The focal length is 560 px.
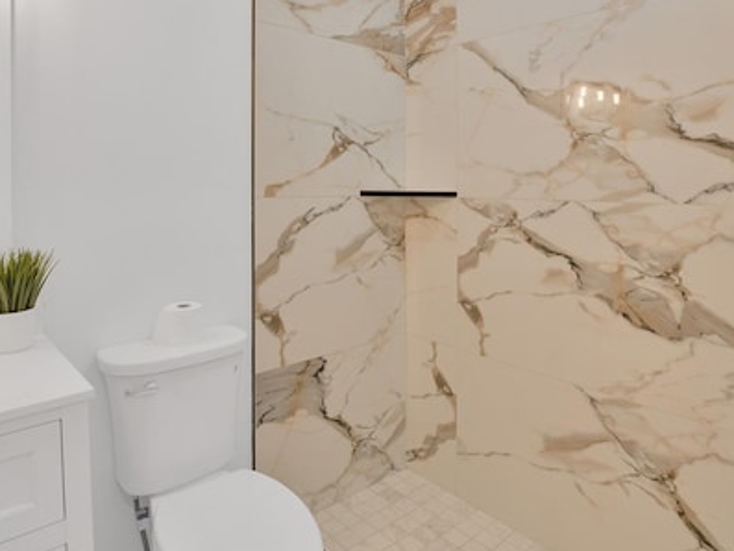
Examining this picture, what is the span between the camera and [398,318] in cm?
247

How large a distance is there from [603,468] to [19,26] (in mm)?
2171

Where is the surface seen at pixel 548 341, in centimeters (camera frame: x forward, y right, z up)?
(203, 62, -23)

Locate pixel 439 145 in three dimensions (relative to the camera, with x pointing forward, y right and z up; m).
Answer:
(2.30, 0.29, 0.53)

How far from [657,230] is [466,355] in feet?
2.78

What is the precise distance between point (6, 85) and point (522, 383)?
74.1 inches

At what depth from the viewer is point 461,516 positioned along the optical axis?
226cm

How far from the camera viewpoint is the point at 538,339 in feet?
6.74

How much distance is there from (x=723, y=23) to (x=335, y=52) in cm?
121

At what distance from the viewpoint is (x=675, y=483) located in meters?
1.78

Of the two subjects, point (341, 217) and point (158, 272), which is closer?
point (158, 272)

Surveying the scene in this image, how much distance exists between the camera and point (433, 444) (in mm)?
2455

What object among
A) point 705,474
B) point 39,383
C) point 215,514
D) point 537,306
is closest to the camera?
point 39,383

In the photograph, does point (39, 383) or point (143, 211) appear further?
point (143, 211)

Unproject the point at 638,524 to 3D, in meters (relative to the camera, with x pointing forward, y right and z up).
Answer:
(1.87, 0.84, -0.78)

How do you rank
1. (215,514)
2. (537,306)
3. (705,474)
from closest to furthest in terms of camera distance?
(215,514) → (705,474) → (537,306)

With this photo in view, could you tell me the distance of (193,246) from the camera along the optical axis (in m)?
1.75

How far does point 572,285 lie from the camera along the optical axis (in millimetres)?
1955

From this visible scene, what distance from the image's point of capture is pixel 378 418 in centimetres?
242

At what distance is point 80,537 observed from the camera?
1.08m

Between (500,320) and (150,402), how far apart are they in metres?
1.28

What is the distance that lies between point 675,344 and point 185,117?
64.0 inches

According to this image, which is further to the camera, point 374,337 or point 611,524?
point 374,337
